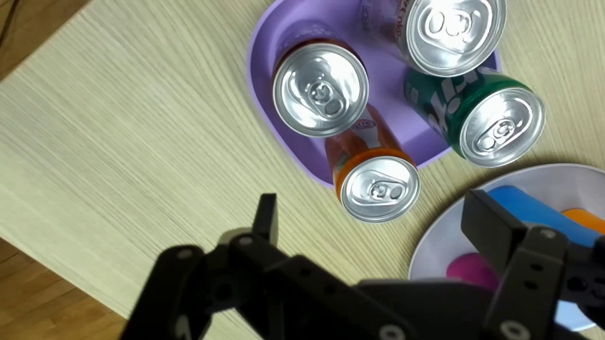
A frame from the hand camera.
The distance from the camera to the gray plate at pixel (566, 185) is 14.4 in.
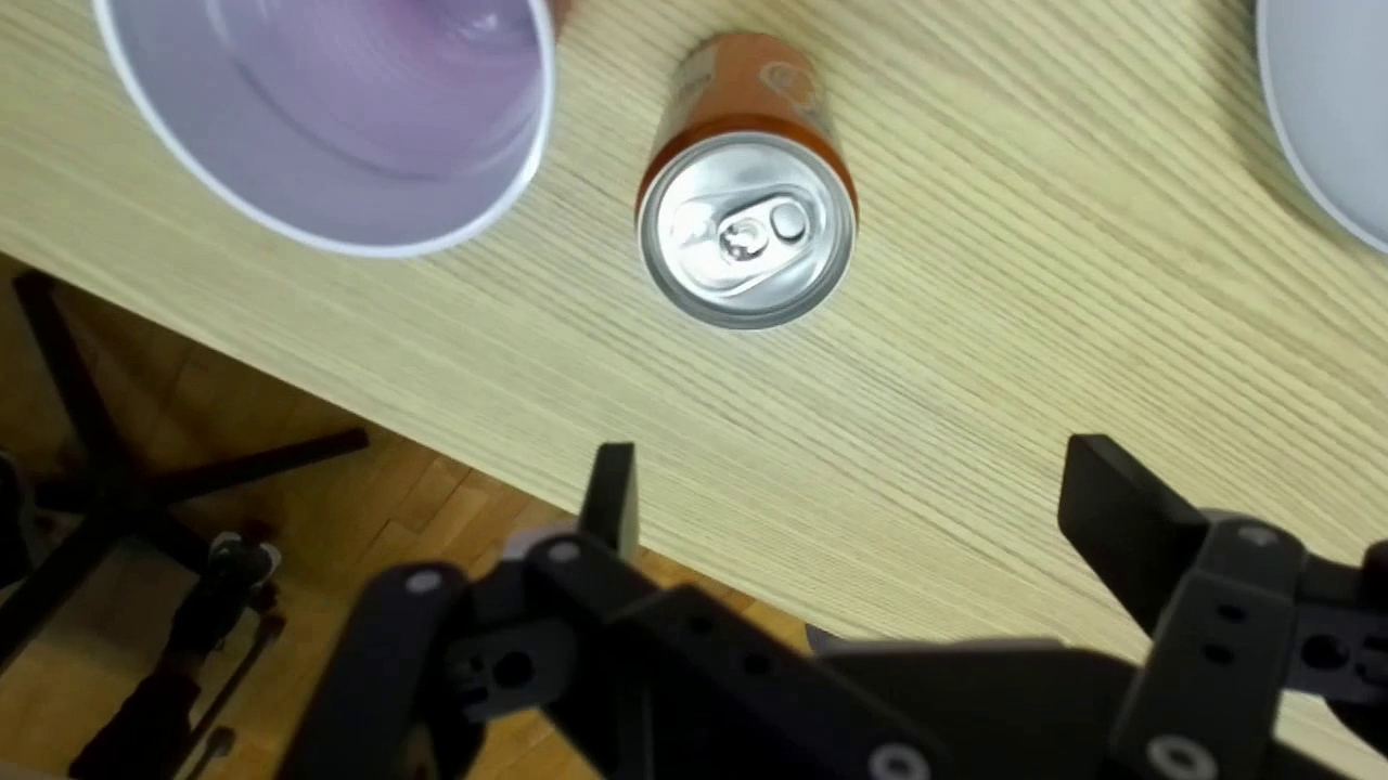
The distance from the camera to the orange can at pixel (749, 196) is 7.5 in.
